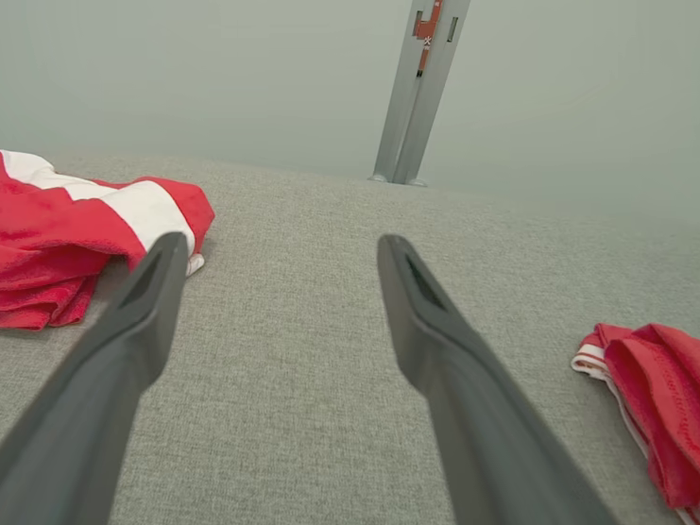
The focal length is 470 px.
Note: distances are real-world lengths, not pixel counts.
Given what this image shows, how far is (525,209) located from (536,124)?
14.71 inches

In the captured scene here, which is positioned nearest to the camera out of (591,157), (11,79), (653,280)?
(653,280)

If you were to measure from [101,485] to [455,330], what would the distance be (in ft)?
0.197

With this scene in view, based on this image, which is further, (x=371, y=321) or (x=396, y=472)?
(x=371, y=321)

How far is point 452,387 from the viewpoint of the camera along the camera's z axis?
0.076 meters

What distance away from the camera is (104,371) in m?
0.068

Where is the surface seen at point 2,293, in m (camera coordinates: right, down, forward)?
(-0.179, 0.017, 0.213)

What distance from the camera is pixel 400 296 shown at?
93 mm

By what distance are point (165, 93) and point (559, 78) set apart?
1.982 ft

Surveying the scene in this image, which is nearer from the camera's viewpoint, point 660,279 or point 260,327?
point 260,327

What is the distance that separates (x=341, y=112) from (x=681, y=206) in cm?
61.8

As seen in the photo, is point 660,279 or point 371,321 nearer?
point 371,321

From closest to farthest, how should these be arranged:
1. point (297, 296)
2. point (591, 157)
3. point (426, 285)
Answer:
point (426, 285) < point (297, 296) < point (591, 157)

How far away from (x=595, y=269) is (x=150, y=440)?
0.340 metres

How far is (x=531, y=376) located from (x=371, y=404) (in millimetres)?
96

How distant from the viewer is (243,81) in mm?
683

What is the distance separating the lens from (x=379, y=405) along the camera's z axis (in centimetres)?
24.1

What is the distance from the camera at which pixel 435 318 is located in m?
0.084

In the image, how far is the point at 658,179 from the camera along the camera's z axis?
0.850 m

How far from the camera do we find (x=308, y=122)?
73.1 centimetres

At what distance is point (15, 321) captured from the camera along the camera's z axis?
215mm

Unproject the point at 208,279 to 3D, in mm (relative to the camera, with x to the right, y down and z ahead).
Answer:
(-90, 11, 287)

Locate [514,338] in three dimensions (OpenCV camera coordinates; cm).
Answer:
(9.6, 4.4, 29.9)
